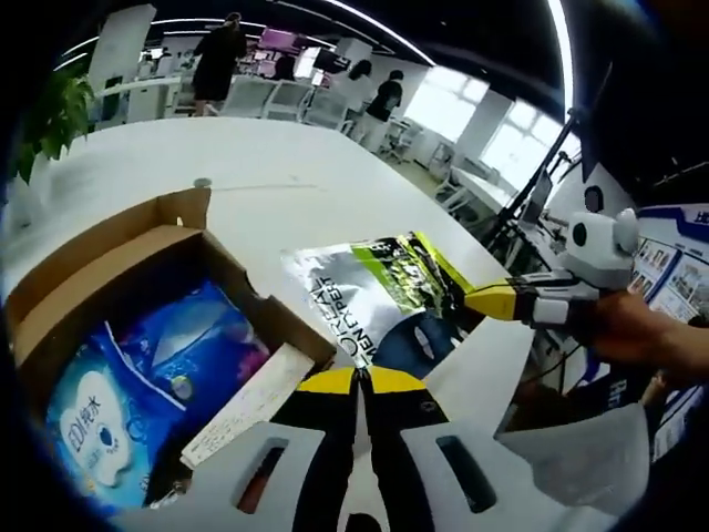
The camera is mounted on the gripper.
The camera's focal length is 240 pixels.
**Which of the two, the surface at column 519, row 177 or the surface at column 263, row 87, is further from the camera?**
surface at column 519, row 177

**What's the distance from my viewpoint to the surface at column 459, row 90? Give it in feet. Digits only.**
12.9

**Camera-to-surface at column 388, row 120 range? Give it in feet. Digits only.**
10.9

